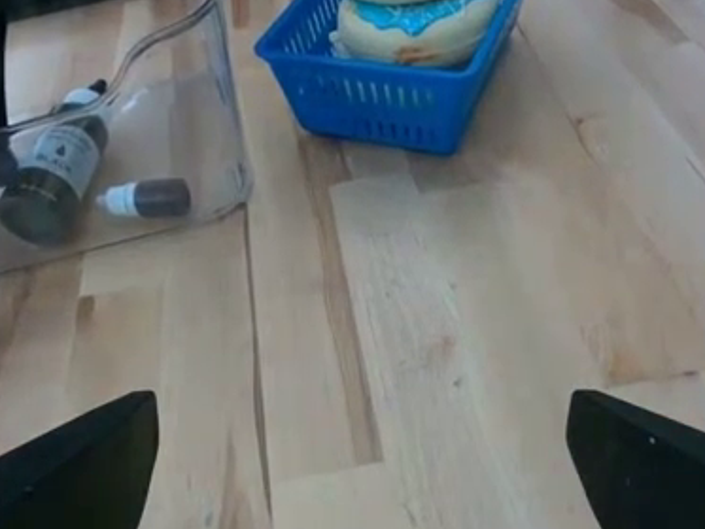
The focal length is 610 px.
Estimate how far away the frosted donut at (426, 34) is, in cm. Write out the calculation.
Actual size: about 7.6 cm
Edges: (339, 40), (492, 15)
Size in the image = sqrt((492 - 339)^2 + (40 - 15)^2) = 155 px
Depth = focal length * actual size / size in the image = 610 * 7.6 / 155 = 29.9 cm
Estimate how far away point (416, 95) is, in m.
0.29
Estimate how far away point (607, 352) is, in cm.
23.8
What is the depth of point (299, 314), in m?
0.27
